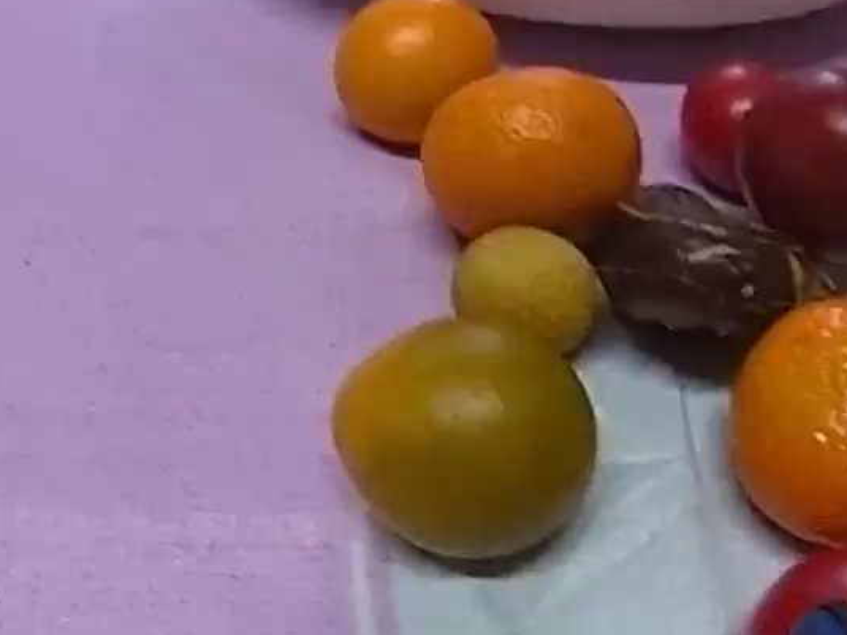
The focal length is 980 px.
**Question:** Tell me the width of the yellow-green fruit at (464, 423) in the real world. Measure in metres.
**Answer:** Approximately 0.038 meters

**Question:** From this vantage point, how far off is the yellow-green fruit at (464, 423), in metres?
**Answer:** Approximately 0.141 meters

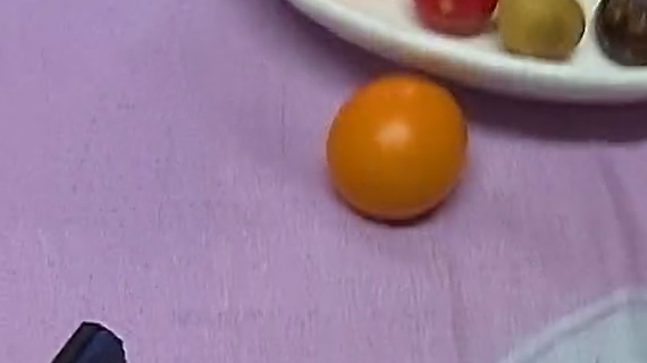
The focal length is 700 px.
**Question:** Tell me the width of the orange at (397, 138) in the real world. Measure in metres.
**Answer:** Approximately 0.037 meters

**Question:** From this vantage point, how far off is the orange at (397, 138), in metres?
**Answer:** Approximately 0.177 meters

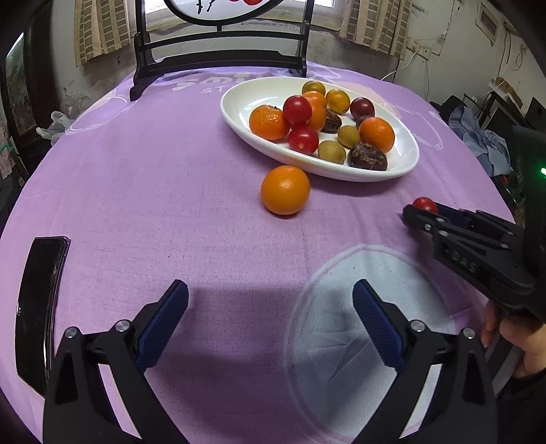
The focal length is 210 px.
**Question:** From this vantage point, how far off is the orange at (285, 188), in metres?
**Answer:** Approximately 0.147 meters

